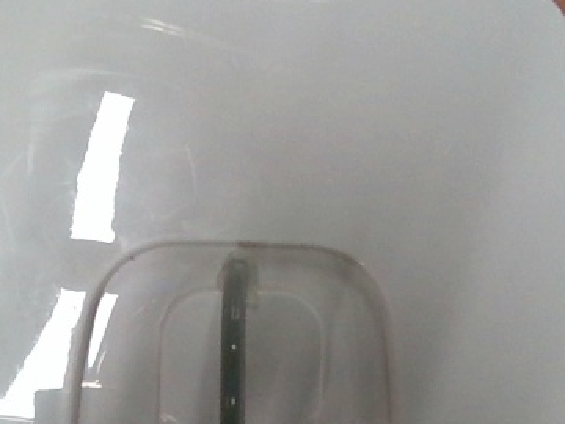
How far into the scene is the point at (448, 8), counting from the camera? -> 18.0 cm
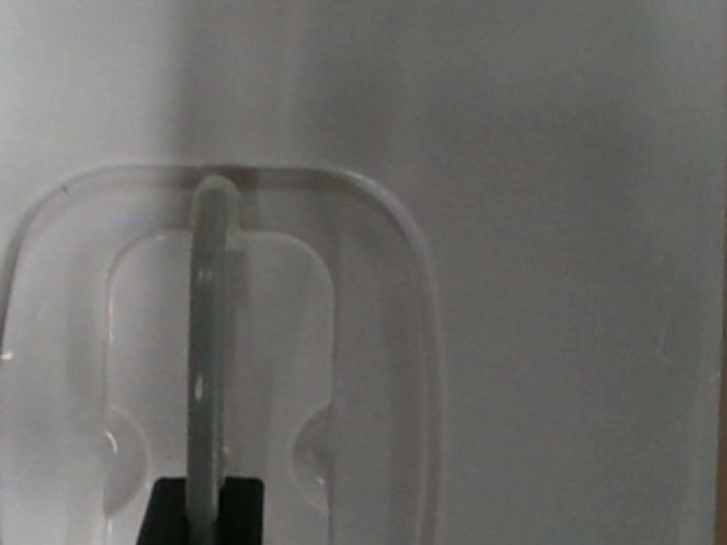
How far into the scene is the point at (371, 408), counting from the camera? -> 20.1 cm
